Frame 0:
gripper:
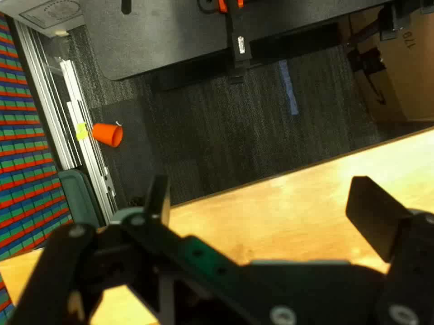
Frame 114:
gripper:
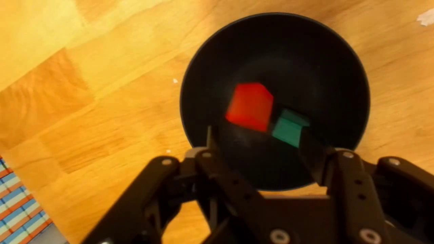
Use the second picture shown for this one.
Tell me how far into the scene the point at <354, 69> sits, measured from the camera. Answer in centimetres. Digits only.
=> 21
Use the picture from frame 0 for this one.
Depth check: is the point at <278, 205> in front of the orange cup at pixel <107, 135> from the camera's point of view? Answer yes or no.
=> yes
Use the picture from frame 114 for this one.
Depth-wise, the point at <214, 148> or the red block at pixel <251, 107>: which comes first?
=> point at <214, 148>
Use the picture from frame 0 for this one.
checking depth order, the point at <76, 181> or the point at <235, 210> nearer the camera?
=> point at <235, 210>
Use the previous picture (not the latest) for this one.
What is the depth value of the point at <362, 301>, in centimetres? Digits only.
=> 8
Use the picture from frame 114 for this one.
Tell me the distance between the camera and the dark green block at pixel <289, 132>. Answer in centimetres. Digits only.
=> 26
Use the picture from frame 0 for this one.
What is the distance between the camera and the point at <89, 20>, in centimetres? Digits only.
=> 44
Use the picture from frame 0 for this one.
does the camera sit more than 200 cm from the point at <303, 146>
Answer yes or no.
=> no
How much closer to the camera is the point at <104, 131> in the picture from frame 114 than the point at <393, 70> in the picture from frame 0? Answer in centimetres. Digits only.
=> 64
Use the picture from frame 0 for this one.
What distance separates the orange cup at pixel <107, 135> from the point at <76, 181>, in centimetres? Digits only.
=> 21
